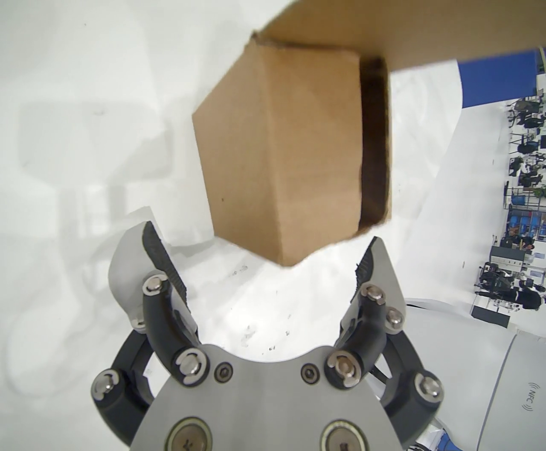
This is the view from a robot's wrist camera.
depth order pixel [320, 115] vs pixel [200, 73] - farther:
pixel [200, 73]
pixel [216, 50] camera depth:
0.124 m
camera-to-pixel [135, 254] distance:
0.081 m
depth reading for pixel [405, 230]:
0.326 m
